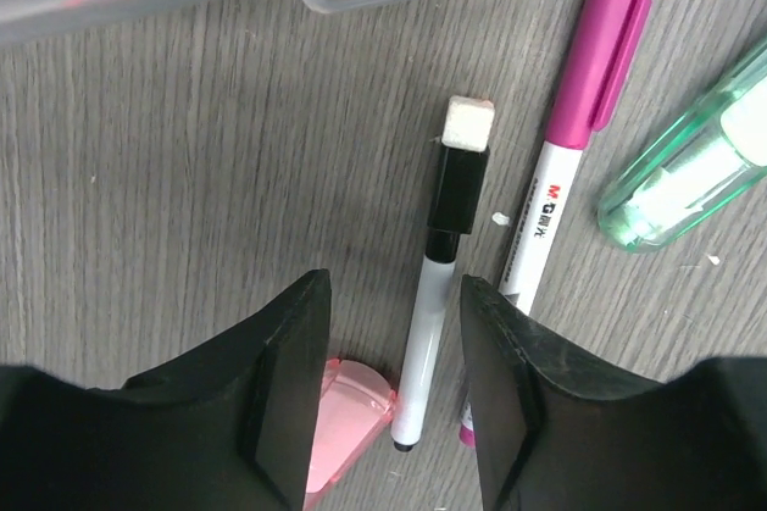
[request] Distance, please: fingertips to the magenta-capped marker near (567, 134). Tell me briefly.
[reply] My estimate: 6.2 centimeters.
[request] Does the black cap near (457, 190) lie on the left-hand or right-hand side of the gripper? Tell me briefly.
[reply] Right, I think.
